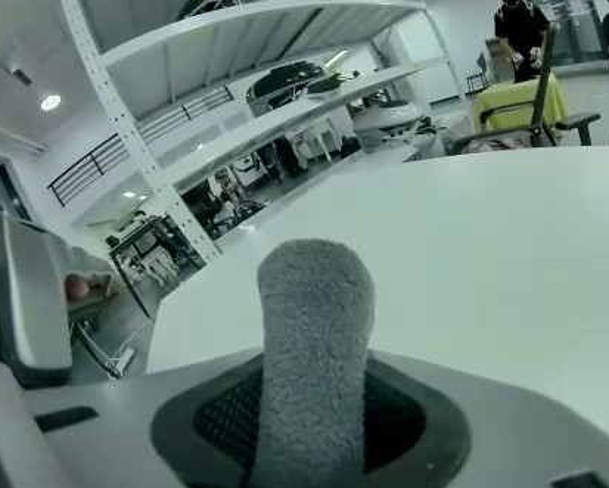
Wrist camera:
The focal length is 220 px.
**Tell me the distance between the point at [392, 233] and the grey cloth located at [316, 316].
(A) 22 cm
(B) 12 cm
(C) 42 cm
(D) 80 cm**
A

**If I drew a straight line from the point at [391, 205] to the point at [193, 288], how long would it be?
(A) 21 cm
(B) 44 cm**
B

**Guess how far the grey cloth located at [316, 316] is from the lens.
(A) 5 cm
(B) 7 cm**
B

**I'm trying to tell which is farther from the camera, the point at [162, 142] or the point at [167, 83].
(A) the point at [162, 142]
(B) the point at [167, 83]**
A

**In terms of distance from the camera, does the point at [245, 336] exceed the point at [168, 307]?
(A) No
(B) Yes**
A

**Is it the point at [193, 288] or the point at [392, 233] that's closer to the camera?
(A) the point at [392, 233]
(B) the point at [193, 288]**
A

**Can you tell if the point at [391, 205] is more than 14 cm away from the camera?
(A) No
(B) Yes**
B

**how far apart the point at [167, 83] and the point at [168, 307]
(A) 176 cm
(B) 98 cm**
B

